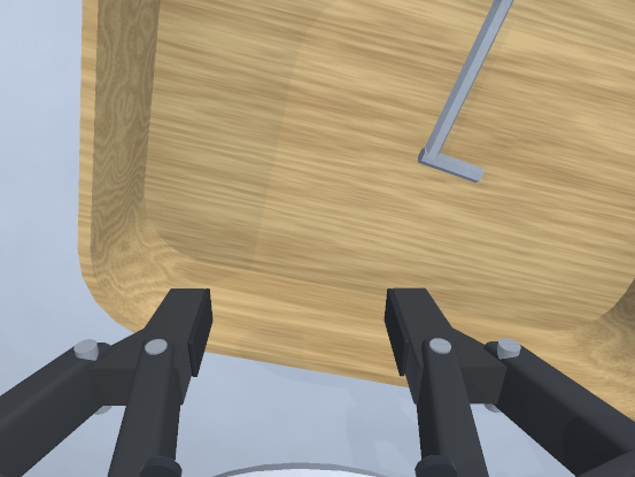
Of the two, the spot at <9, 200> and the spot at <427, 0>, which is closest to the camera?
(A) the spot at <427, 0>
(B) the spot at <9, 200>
A
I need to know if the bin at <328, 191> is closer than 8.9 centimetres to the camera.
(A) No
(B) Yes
A
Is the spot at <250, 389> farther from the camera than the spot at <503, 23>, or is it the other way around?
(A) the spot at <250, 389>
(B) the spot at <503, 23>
A
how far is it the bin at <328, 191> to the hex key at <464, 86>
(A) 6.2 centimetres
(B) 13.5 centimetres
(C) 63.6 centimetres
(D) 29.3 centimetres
A
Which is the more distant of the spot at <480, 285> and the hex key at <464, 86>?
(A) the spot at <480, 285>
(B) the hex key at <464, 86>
A
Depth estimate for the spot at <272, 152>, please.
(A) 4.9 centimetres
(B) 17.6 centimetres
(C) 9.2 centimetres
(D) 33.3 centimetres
B
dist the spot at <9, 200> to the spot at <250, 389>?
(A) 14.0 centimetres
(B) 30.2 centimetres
A
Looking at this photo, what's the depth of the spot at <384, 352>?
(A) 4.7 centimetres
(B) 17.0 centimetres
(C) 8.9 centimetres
B
